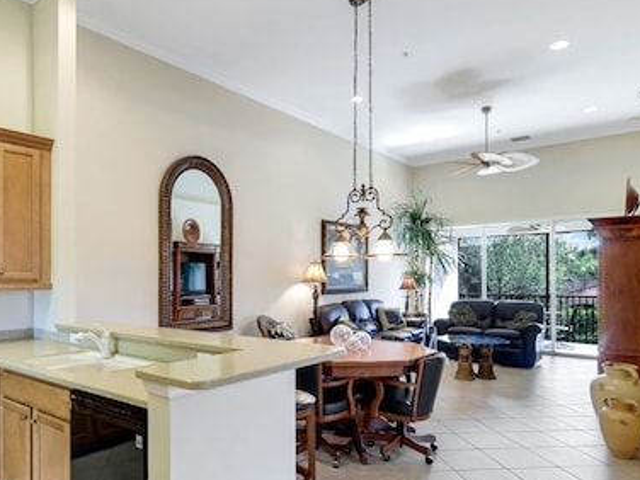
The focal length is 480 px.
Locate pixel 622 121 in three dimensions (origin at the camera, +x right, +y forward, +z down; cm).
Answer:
(429, 760, -165)

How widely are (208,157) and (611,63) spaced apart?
4356 millimetres

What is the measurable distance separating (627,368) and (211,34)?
451 centimetres

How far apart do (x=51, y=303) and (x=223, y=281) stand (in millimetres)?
2070

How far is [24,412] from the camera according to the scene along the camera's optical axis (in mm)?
2384

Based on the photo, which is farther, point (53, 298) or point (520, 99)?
point (520, 99)

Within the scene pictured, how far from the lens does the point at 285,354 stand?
7.48ft

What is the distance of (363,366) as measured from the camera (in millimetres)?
3466

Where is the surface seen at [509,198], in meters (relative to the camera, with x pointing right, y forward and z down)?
(3.26, 8.88, -0.68)

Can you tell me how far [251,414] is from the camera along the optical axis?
2.06 m

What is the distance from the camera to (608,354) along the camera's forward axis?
450cm

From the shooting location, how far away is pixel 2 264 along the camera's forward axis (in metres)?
3.07

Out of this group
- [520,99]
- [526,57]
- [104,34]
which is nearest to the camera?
[104,34]

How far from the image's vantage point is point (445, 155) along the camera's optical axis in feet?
30.2

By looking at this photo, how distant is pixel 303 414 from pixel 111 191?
2686 mm

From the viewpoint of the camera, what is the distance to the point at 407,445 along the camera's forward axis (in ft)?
12.1

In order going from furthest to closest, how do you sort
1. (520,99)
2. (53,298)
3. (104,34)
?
(520,99), (104,34), (53,298)

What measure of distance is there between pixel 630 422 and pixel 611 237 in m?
1.64

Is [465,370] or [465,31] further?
[465,370]

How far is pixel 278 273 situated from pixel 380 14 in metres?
3.16

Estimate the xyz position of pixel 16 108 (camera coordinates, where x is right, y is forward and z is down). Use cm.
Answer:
(-232, 348, -100)

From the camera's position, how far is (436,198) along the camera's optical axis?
31.3 ft

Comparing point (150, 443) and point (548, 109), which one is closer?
point (150, 443)
